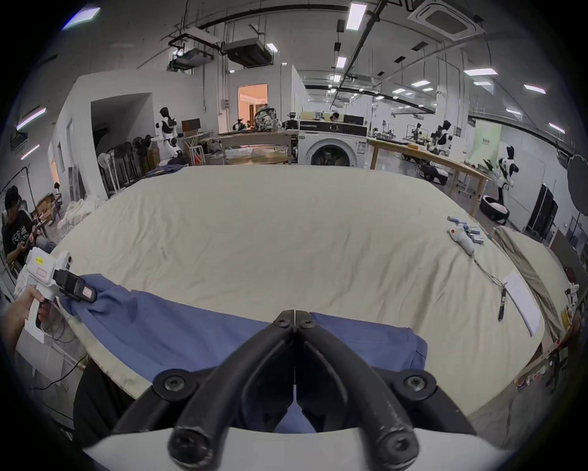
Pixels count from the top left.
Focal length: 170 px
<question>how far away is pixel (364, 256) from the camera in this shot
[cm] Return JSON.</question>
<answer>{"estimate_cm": 35.5}</answer>
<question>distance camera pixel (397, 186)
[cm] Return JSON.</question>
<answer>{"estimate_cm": 74.5}</answer>
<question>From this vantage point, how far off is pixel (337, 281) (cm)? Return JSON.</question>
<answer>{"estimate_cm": 30.4}</answer>
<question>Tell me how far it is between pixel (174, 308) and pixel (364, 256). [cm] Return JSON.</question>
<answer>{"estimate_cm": 38.5}</answer>
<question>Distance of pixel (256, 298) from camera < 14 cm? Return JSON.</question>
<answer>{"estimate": false}</answer>
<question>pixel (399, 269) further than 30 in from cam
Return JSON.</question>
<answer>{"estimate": false}</answer>
